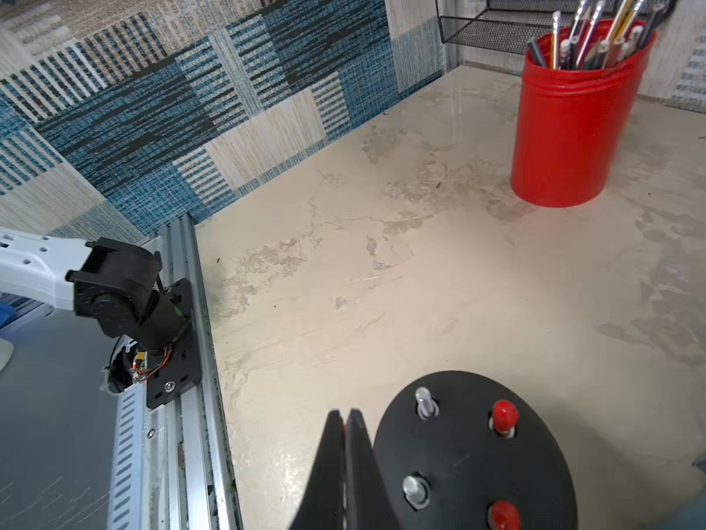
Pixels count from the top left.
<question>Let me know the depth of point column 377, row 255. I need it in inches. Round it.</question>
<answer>Approximately 17 inches.</answer>
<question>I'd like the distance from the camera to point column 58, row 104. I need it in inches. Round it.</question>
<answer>I'd estimate 19 inches.</answer>
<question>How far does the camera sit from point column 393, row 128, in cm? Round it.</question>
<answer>Around 63 centimetres.</answer>
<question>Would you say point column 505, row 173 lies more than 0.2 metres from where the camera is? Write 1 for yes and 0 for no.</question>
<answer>1</answer>
